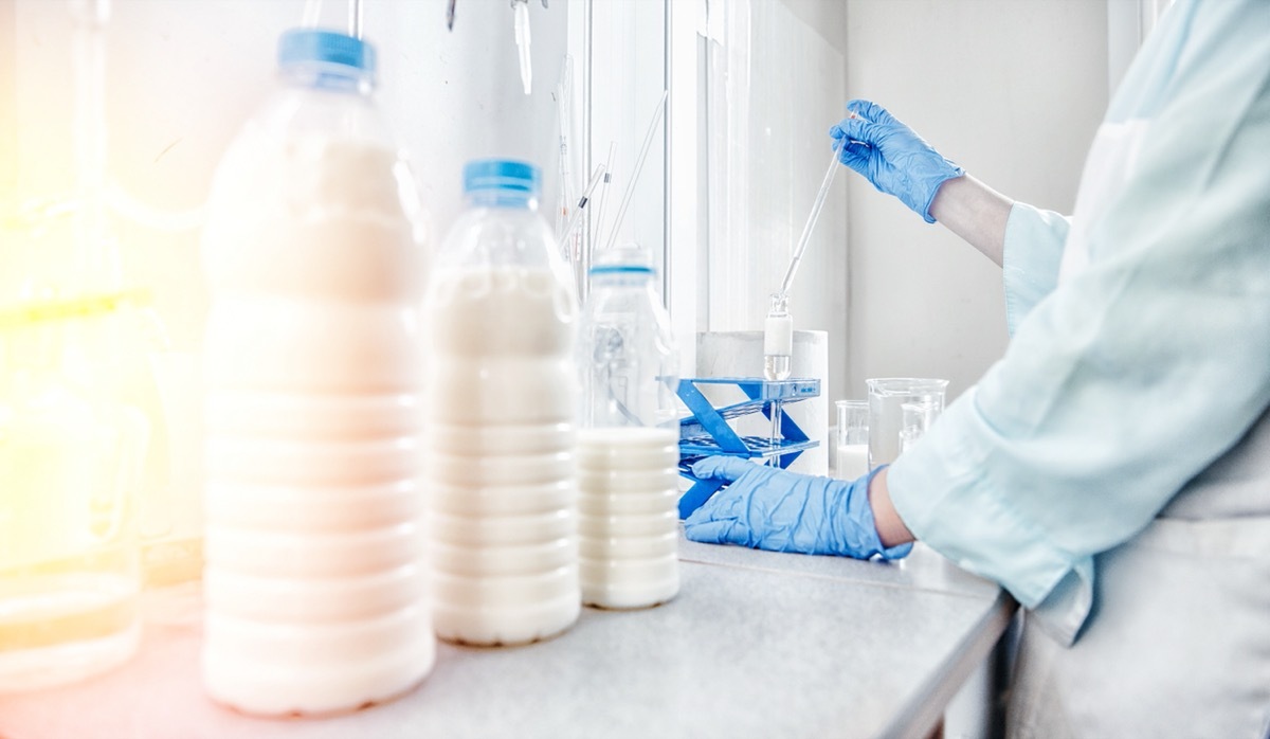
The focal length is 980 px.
In the real scene, the blue metal stand at (x=726, y=438) and the spot at pixel (x=492, y=527) are separated by 33.0 centimeters, point to point.
Along the camera's viewing axis, the blue metal stand is 75.0 centimeters out.
By my estimate, the spot at pixel (x=539, y=536) is 45.5 centimeters from the camera.
The range from the camera to the glass beaker at (x=894, y=414) is 87.4 centimeters.
Depth-wise, of the spot at pixel (x=492, y=527) and the spot at pixel (x=320, y=43), the nearer is the spot at pixel (x=320, y=43).
